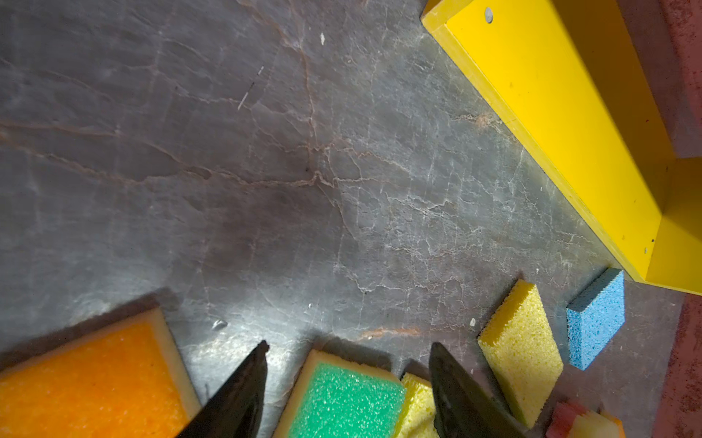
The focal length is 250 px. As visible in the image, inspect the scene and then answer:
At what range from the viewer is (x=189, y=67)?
0.373ft

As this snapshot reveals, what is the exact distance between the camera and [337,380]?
0.453 ft

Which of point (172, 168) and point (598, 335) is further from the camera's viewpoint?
point (598, 335)

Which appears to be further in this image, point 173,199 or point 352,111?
point 352,111

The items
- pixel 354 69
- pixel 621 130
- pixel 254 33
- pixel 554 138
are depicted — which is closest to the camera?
pixel 254 33

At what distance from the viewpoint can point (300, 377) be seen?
14.4 cm

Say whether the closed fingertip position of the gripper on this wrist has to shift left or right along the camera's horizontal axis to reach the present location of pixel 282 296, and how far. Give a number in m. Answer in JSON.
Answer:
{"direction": "left", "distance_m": 0.037}

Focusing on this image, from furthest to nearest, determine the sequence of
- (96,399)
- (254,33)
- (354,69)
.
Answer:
(354,69), (254,33), (96,399)

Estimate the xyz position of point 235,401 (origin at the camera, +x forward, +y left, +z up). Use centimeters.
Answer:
(6.9, 3.1, -4.8)

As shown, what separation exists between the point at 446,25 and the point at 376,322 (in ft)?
0.634

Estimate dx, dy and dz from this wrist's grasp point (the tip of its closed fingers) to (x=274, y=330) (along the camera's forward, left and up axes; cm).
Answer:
(4.5, 4.1, -0.9)

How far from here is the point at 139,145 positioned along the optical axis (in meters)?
0.108

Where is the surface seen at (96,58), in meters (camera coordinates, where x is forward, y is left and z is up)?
(0.099, 0.102, 0.060)

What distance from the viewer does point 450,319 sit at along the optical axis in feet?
0.670

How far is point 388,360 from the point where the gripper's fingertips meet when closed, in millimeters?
100

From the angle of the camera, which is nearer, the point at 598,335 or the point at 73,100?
the point at 73,100

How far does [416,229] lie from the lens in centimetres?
18.1

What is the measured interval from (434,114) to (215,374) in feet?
0.670

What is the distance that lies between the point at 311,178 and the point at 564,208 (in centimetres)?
29.5

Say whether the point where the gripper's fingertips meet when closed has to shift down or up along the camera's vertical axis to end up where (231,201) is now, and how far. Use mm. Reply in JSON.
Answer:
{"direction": "up", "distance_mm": 58}

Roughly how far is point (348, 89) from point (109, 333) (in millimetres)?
157

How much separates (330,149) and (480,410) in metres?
0.127

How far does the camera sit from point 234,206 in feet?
0.413

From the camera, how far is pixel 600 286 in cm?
31.3

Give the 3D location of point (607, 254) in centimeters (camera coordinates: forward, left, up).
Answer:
(33.7, -35.5, -4.7)

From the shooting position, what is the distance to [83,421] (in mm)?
90

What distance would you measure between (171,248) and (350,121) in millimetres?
114
